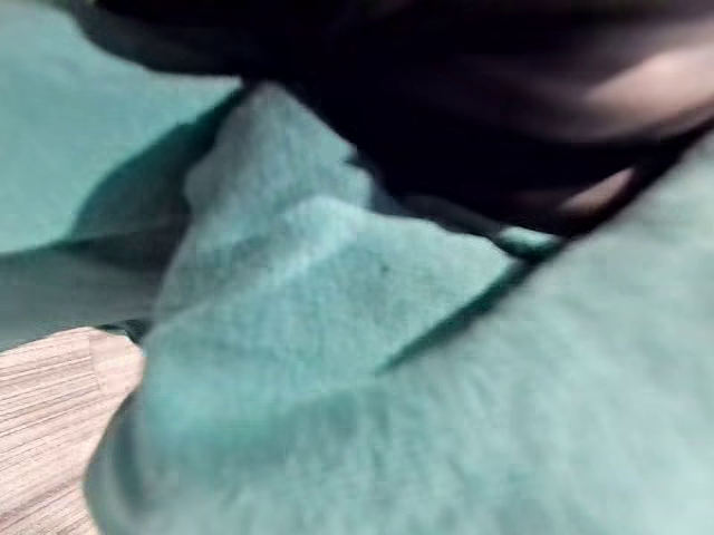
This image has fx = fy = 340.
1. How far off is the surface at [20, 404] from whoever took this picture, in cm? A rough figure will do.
48
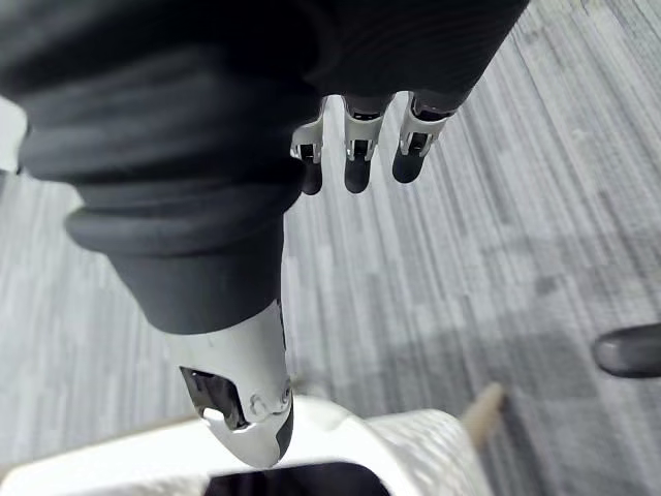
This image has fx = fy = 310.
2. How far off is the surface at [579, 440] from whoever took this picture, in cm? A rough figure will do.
43
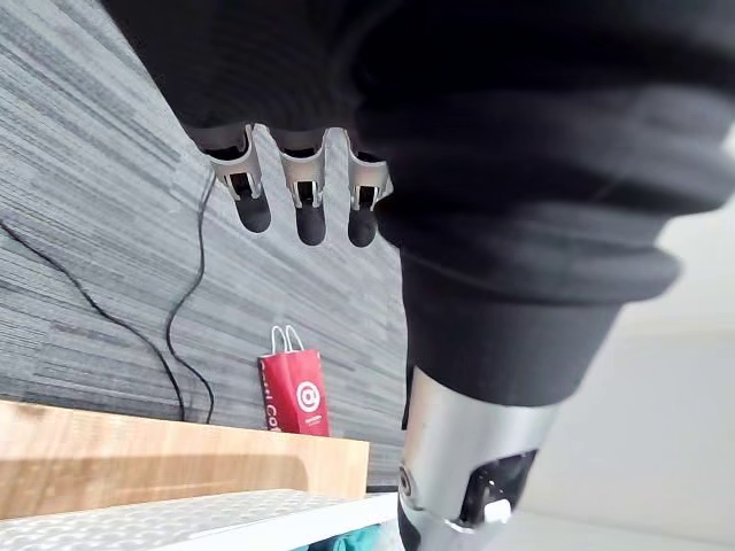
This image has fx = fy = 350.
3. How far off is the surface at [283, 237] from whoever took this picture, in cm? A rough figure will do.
91
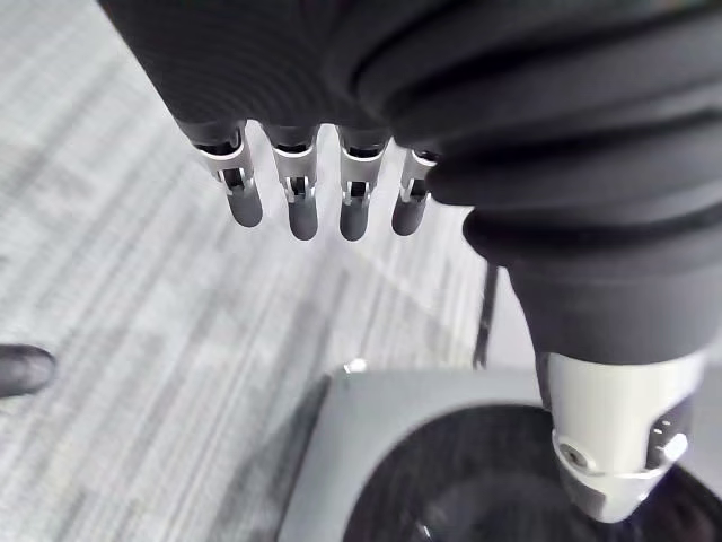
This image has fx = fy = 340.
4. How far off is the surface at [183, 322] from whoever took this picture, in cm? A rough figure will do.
54
